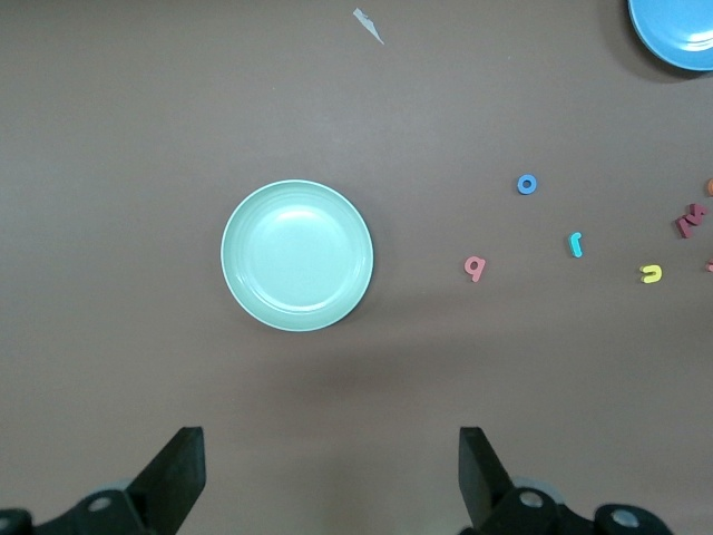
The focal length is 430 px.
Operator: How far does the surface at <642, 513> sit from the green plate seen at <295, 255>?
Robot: 51.3 centimeters.
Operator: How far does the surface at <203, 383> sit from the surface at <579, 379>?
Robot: 53.4 centimeters.
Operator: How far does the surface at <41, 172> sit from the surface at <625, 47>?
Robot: 77.6 centimeters.
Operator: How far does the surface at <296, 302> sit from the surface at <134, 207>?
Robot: 25.3 centimeters.
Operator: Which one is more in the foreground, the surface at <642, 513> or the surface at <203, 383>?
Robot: The surface at <642, 513>.
